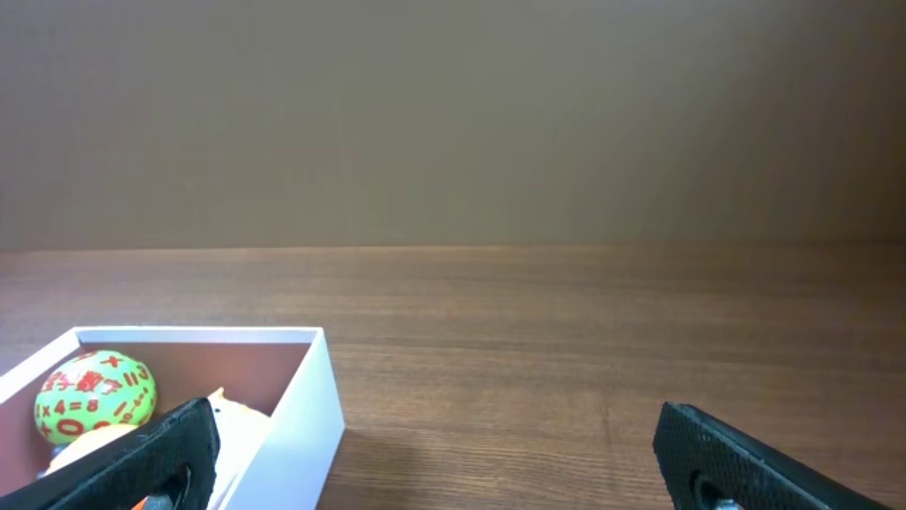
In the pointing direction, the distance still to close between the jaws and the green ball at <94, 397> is 15 cm.
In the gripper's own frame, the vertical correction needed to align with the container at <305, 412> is 13 cm down.
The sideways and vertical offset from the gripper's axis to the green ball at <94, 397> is 22 cm to the left and 13 cm down.
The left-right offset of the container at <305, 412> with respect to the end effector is 9 cm to the left.
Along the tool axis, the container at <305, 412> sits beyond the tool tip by 14 cm.
